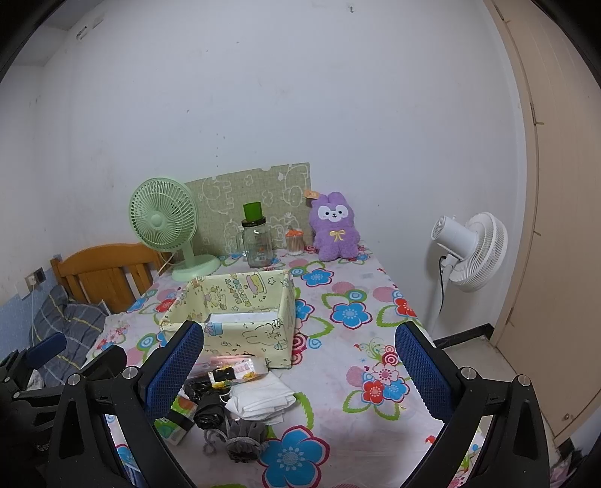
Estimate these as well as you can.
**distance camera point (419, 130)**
26 inches

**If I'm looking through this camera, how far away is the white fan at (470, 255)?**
24 inches

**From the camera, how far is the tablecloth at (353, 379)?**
11 inches

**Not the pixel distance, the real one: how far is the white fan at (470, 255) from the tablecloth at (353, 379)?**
24 inches

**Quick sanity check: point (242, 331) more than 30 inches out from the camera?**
No

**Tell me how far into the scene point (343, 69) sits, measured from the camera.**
22 inches

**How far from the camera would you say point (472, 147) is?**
26 inches

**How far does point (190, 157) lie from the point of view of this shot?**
27 inches

